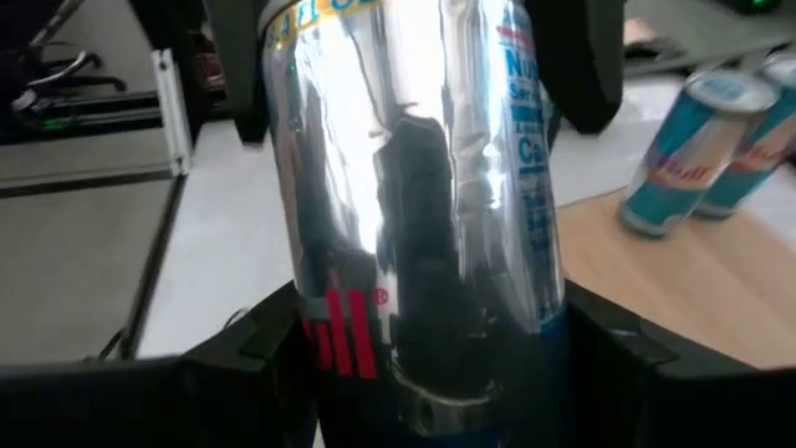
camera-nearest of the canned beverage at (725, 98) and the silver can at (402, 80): the silver can
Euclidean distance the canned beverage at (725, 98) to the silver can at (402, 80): 31 cm
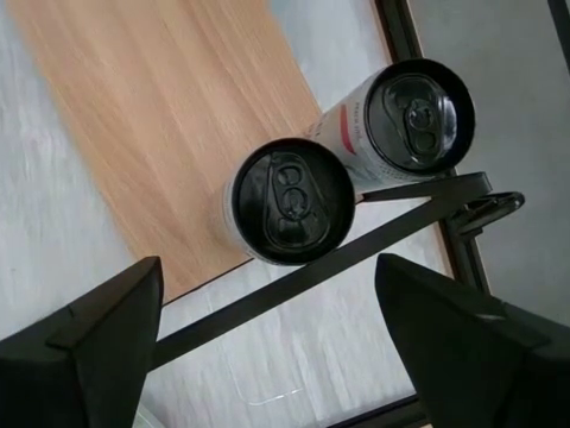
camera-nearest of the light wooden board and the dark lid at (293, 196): the dark lid
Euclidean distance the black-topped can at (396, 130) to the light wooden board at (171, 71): 20 cm
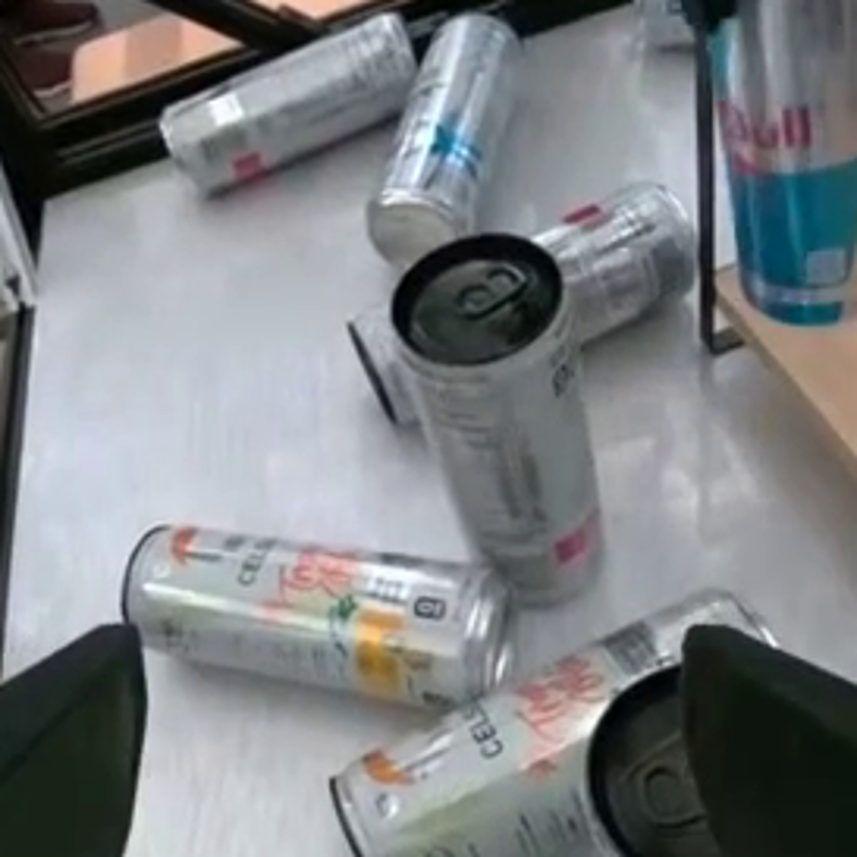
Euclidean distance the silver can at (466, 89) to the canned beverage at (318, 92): 10 cm
